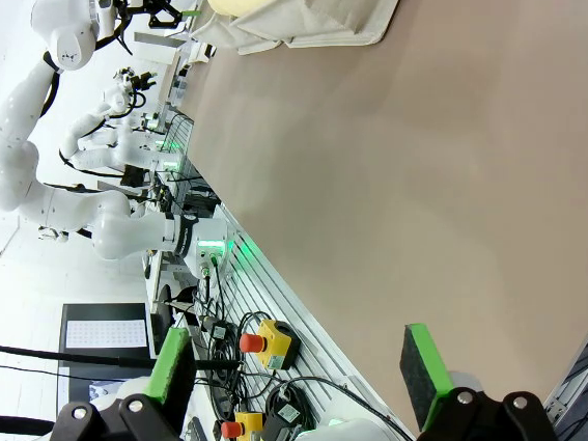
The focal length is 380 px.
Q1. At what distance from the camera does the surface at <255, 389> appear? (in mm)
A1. Around 816mm.

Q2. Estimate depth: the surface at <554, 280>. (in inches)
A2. Maybe 7.6in.

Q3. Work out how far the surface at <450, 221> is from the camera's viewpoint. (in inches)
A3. The surface at <450, 221> sits about 10.9in away.

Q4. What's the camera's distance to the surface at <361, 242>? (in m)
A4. Estimated at 0.368m.

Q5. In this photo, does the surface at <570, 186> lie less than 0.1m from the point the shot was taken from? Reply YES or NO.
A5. NO

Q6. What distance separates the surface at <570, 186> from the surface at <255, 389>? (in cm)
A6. I get 79.7cm.

